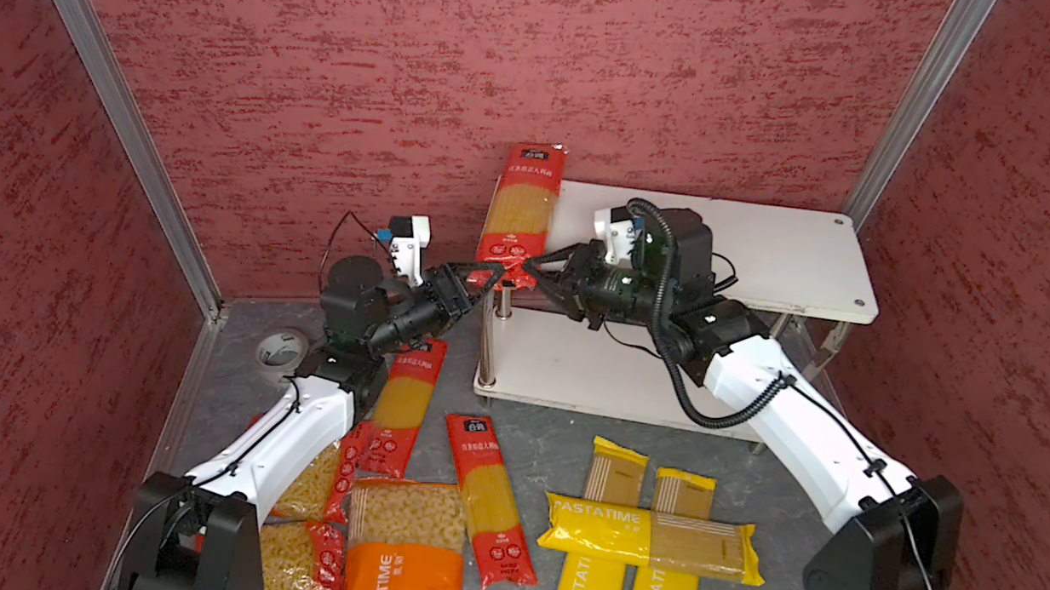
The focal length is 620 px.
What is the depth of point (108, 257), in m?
0.933
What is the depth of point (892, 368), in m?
1.008
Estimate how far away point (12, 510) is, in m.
0.742
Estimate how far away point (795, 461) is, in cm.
52.3
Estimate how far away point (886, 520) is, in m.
0.455
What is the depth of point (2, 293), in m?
0.722
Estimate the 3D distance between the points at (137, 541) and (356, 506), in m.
0.461
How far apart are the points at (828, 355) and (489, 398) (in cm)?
50.7
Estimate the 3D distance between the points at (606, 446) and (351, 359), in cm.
49.9
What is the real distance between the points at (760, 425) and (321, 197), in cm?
81.5
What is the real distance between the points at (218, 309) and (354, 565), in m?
0.655
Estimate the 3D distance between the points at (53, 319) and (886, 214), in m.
1.270
